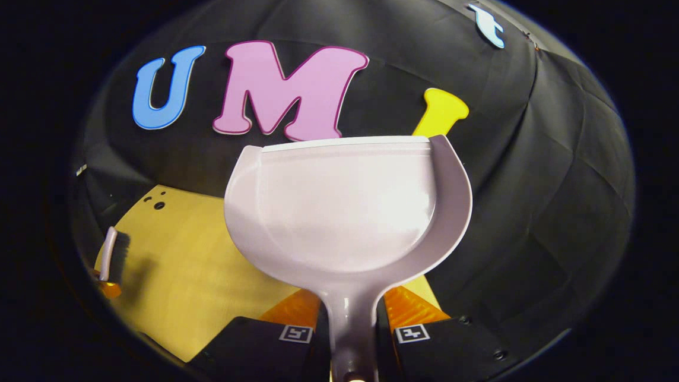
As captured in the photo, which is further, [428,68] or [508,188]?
[508,188]

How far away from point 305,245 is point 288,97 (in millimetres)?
357

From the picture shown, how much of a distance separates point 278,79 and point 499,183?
0.714m

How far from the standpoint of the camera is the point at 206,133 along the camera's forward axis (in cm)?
39.4

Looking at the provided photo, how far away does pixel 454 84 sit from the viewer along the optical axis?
324 millimetres

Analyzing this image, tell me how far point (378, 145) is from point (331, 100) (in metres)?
0.267

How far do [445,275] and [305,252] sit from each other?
0.691 m

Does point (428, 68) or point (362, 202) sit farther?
point (428, 68)

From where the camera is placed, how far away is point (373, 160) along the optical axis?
0.541ft

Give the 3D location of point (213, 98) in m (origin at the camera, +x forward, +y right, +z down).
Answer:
(0.333, -0.313, -0.257)

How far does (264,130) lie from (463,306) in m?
1.071

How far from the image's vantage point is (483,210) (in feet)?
1.635

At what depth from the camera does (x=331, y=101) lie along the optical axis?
36.6 centimetres

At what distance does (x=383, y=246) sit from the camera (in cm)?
13.8

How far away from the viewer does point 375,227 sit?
0.475 feet

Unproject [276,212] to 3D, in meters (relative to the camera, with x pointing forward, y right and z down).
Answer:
(0.161, -0.056, 0.022)

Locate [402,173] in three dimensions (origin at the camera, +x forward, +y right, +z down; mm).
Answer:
(157, 55, -17)

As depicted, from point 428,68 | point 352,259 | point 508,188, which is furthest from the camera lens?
point 508,188

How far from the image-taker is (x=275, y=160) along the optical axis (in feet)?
0.585

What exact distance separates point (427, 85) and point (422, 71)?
0.040 meters

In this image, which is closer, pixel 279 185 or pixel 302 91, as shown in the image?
pixel 279 185

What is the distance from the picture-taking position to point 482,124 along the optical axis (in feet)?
1.285

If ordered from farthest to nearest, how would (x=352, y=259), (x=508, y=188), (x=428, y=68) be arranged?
(x=508, y=188)
(x=428, y=68)
(x=352, y=259)
